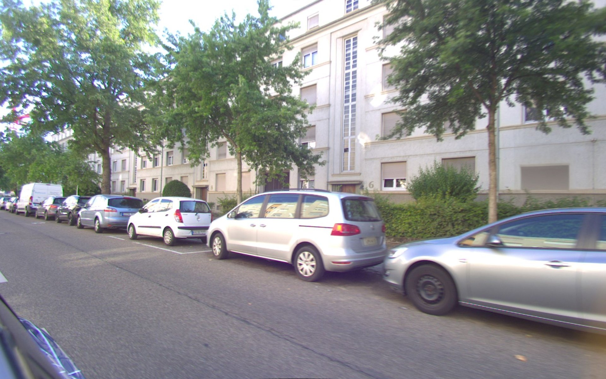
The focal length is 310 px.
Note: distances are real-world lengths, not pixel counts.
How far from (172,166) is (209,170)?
7.73 meters

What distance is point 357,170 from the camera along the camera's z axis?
20537 mm

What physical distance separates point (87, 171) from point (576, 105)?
3862 cm

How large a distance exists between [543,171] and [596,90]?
7151 mm

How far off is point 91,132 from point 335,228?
24476 millimetres

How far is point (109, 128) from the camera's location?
2756 centimetres

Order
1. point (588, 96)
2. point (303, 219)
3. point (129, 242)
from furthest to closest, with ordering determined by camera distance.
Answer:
1. point (129, 242)
2. point (588, 96)
3. point (303, 219)

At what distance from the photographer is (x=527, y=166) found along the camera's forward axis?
14.6 metres

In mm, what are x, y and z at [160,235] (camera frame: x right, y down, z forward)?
(-4390, 1455, 10020)

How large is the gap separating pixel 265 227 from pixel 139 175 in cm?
4138

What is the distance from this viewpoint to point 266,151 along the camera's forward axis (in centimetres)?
1445

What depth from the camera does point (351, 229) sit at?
5.50 metres

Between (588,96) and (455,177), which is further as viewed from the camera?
(455,177)

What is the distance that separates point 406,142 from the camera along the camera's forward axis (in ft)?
59.9

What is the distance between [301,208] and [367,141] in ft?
48.8

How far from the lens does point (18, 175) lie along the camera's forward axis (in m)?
41.7

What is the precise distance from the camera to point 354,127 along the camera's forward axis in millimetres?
21239

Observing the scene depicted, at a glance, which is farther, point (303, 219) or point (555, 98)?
point (555, 98)

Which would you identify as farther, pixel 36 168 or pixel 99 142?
pixel 36 168

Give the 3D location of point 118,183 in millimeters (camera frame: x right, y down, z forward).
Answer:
(-26889, -736, 47094)

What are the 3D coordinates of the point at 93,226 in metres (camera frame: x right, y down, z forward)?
(-8.60, 1.56, 13.24)

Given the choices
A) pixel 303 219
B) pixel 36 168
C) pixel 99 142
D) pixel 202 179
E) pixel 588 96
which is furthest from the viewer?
pixel 36 168

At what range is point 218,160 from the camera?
101 feet
